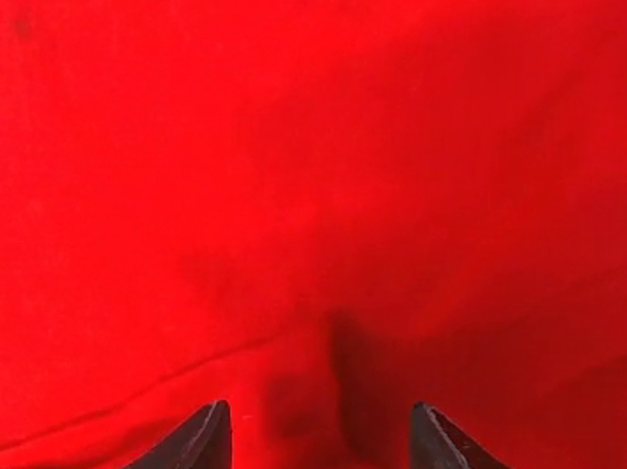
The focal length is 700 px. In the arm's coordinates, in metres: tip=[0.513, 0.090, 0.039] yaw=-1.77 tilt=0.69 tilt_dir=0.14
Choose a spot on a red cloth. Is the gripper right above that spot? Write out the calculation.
Red cloth: pixel (100, 167)
Spot straight below the gripper: (340, 393)
Error right in the picture ≈ -0.059 m
Error up in the picture ≈ 0.053 m
Picture right, in the arm's axes = (cos(yaw), sin(yaw)) = (cos(-1.77), sin(-1.77)) = (-0.198, -0.980)
Picture up, in the arm's axes = (-sin(yaw), cos(yaw)) = (0.980, -0.198)
Move = error right × picture right + error up × picture up = -0.059 × (-0.198, -0.980) + 0.053 × (0.980, -0.198) = (0.064, 0.047) m
New position = tip + move = (0.513, 0.090) + (0.064, 0.047) = (0.577, 0.137) m
Distance to move = √(0.064² + 0.047²) = 0.079 m
Lined up (within 0.02 m)? 0.079 ≥ 0.02, so no
